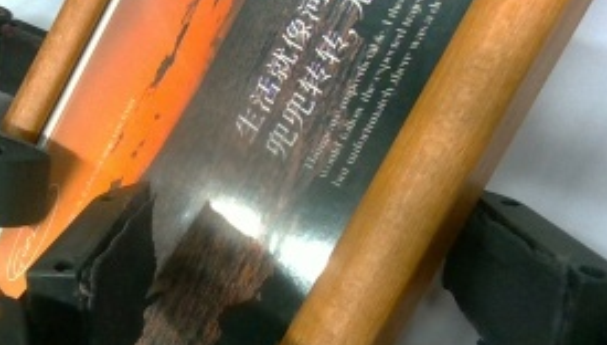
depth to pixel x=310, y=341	0.08m
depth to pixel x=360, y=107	0.09m
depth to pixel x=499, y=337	0.08m
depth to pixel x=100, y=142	0.12m
